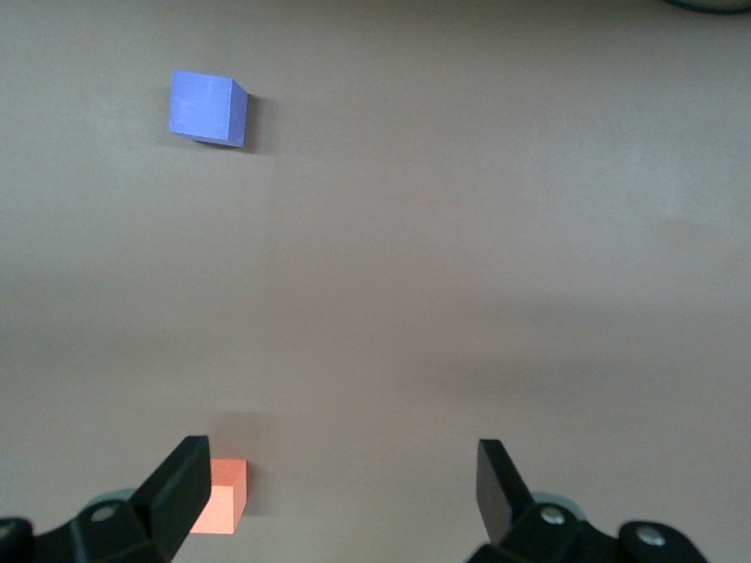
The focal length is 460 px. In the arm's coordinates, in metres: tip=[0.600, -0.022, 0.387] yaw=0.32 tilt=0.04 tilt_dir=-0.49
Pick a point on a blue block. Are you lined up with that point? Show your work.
Blue block: pixel (207, 104)
Spot straight below the gripper: (357, 286)
Error right in the image: about -0.146 m
Error up in the image: about 0.196 m
Image right, in the arm's axes = (cos(yaw), sin(yaw)) = (cos(0.32), sin(0.32)) = (0.949, 0.315)
Image up, in the arm's axes = (-sin(yaw), cos(yaw)) = (-0.315, 0.949)
Move = error right * image right + error up * image up = -0.146 * (0.949, 0.315) + 0.196 * (-0.315, 0.949) = (-0.200, 0.140) m
New position = tip + move = (0.600, -0.022) + (-0.200, 0.140) = (0.400, 0.118) m
Length of the move = sqrt((-0.200)^2 + 0.140^2) = 0.244 m
Lined up (within 0.02 m)? 0.244 >= 0.02, so no
